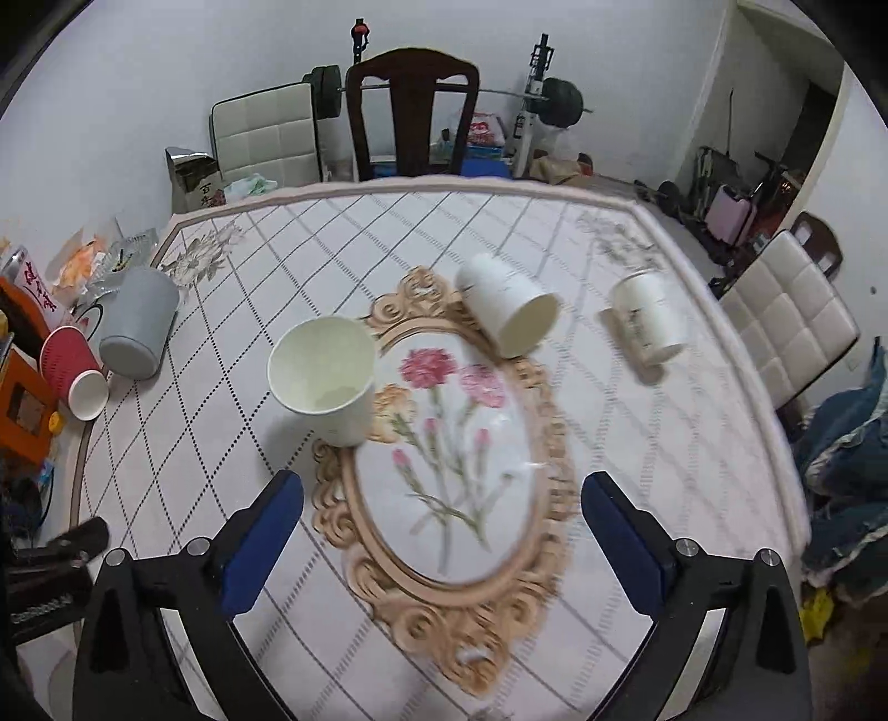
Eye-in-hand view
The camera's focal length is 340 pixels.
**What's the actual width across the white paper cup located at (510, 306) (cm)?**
6.3

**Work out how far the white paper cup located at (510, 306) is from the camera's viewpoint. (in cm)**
28.2

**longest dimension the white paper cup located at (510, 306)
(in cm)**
10.4

